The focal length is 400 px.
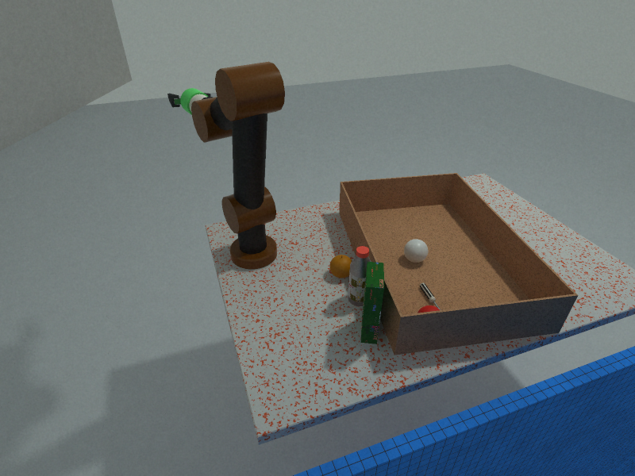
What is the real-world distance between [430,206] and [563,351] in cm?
96.8

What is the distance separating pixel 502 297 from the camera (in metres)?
1.03

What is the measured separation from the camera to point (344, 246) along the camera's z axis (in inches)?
47.98

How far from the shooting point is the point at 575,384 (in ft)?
1.60

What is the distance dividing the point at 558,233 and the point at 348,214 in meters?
0.67

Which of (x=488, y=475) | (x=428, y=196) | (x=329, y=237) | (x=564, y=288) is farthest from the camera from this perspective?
(x=428, y=196)

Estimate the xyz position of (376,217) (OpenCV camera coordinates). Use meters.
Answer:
(0.197, -0.068, 1.344)

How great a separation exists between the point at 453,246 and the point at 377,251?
23.4cm

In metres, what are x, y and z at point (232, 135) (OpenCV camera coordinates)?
(-0.191, -0.232, 0.908)

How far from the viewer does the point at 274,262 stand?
3.784 feet

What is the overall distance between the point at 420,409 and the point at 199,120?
1276 mm

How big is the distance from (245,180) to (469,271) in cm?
65.5

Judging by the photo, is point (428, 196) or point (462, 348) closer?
point (462, 348)

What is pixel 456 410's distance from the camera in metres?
1.52

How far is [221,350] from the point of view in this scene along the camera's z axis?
1.75m

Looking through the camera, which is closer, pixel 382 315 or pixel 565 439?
pixel 565 439

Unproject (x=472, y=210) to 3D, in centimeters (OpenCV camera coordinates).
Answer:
(48.8, -8.6, 126.6)

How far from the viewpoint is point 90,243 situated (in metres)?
2.40

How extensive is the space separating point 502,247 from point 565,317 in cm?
26.5

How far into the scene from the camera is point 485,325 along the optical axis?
2.890 feet

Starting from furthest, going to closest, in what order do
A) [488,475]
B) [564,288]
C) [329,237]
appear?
1. [329,237]
2. [564,288]
3. [488,475]

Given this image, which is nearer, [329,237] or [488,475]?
[488,475]

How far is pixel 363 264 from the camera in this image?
945 millimetres
